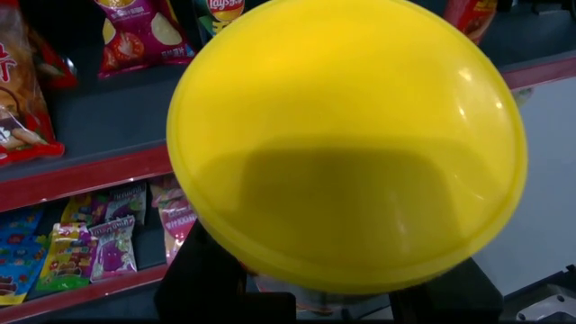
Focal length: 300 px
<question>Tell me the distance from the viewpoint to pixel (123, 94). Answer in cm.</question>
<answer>45.8 centimetres</answer>
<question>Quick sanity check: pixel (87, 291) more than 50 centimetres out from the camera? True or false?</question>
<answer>True</answer>
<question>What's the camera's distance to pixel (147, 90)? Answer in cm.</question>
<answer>46.3 centimetres</answer>
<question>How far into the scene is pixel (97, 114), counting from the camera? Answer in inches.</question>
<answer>16.9 inches</answer>
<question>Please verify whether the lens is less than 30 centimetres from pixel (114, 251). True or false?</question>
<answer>False</answer>
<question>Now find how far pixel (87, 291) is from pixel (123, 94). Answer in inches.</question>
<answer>19.9 inches</answer>
